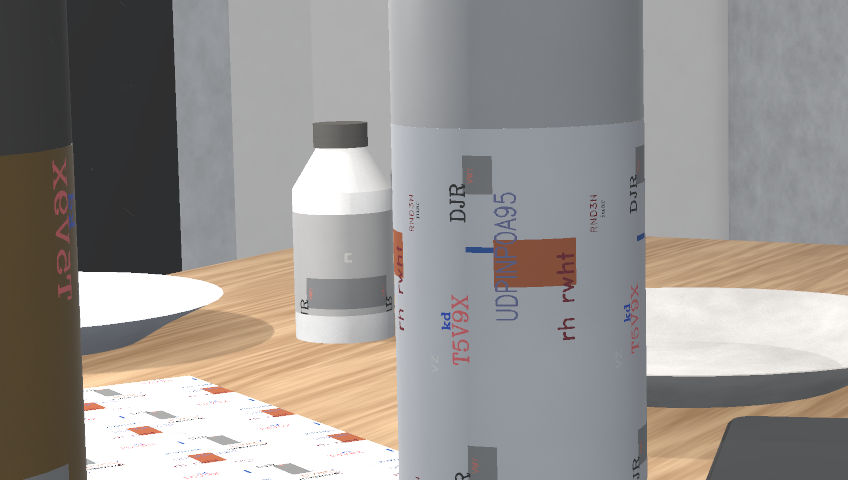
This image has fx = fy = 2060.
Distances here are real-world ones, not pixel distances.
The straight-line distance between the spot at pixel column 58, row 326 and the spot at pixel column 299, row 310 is 655 mm.
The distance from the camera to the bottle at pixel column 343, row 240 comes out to 1110 mm.
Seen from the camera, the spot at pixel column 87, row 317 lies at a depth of 1202 mm.
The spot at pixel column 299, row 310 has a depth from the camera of 1130 mm.
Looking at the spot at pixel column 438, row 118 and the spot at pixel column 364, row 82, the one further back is the spot at pixel column 364, row 82.
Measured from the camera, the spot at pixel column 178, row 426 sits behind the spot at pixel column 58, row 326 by 435 mm.
